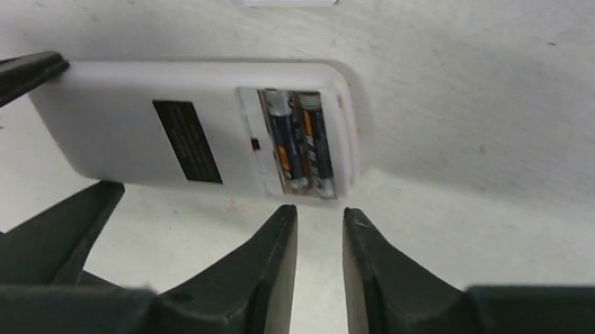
If the image is given a quarter turn counterclockwise, would the small cylindrical battery located at (310, 100) end up below or above the small dark label located at (179, 119)?
Answer: Above
In a photo editor, should I drag the small dark label located at (179, 119) left or right to bring it horizontally closer to the small cylindrical battery located at (310, 100)?
Answer: Right
